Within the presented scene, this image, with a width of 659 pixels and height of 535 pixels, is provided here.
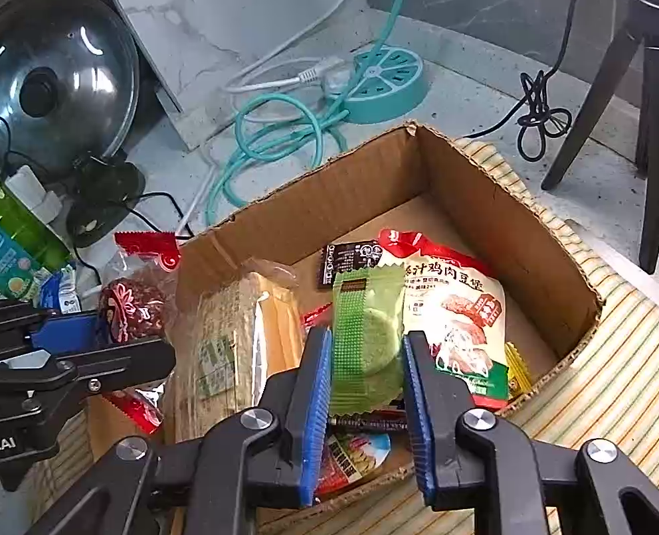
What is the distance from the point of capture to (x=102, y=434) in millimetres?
196

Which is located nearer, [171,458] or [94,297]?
[171,458]

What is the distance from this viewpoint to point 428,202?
10.66 inches

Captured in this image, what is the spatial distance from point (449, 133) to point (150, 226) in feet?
1.05

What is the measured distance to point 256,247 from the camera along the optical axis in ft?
0.87

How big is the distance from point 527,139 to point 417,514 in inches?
12.38

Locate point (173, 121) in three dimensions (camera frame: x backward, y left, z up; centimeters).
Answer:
(-46.0, 19.8, 17.8)

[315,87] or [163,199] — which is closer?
[315,87]

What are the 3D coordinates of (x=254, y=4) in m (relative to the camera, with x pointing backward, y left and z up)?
(-0.412, 0.097, 0.313)

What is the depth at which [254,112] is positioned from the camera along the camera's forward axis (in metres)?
0.49

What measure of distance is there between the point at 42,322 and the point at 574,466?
8.08 inches

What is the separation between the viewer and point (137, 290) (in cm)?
15.8

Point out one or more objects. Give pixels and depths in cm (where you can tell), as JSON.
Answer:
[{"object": "small green snack packet", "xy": [365, 336], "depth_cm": 11.8}, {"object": "pot lid", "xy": [48, 83], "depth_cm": 41.1}, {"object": "tan cracker pack", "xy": [227, 342], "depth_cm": 20.2}, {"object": "box", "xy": [499, 210], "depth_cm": 19.9}, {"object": "ring light tripod", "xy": [652, 83]}]

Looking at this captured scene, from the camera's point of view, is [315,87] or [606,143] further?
[315,87]

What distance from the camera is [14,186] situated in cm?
40.4

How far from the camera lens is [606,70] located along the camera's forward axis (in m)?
0.18

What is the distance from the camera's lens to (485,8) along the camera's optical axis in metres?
0.32

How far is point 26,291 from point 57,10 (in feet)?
1.25
